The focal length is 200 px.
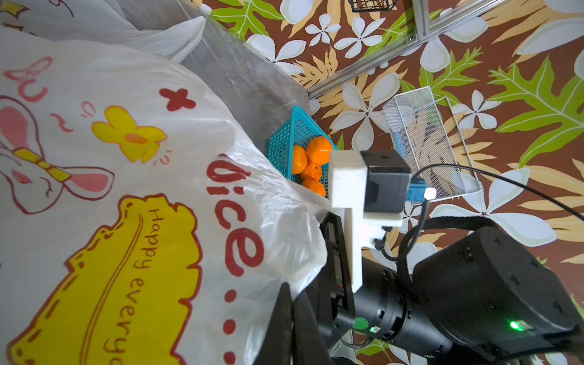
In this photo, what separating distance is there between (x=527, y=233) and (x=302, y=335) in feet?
2.227

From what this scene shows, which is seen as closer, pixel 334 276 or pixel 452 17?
pixel 334 276

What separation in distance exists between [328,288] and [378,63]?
0.753 meters

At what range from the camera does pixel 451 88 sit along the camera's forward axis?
0.574 metres

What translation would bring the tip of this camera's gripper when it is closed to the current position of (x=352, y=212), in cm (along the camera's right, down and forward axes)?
(3.8, -3.2, 3.3)

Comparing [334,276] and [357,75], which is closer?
[334,276]

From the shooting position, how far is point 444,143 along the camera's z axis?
573 millimetres

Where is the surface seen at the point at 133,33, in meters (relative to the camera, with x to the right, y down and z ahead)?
(-0.221, -0.194, 0.288)

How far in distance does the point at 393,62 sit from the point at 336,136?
0.923 feet

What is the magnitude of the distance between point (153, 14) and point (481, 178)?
782mm

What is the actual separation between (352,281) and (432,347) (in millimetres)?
85

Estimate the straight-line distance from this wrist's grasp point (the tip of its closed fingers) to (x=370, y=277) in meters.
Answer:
0.097

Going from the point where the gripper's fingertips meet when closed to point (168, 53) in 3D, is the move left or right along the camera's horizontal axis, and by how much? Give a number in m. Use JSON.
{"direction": "left", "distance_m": 0.190}

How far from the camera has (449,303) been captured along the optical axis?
13.5 centimetres

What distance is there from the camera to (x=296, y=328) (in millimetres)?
69

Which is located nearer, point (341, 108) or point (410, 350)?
point (410, 350)

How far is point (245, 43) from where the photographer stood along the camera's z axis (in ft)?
1.835

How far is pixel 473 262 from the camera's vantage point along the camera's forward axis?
0.126 m

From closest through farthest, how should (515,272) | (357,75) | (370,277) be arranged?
(515,272), (370,277), (357,75)

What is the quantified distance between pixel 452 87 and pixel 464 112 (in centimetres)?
7.5

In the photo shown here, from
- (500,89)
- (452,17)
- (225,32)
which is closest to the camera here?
(225,32)

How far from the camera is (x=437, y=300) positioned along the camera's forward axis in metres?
0.142

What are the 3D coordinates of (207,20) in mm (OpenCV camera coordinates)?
(-179, -322, 440)

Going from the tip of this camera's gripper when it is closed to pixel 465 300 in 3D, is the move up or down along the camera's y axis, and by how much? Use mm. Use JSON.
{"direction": "down", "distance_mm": 19}

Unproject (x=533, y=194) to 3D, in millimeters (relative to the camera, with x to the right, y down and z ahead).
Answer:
(557, 29, 468)

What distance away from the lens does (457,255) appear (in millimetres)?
137

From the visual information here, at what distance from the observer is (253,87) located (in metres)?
0.522
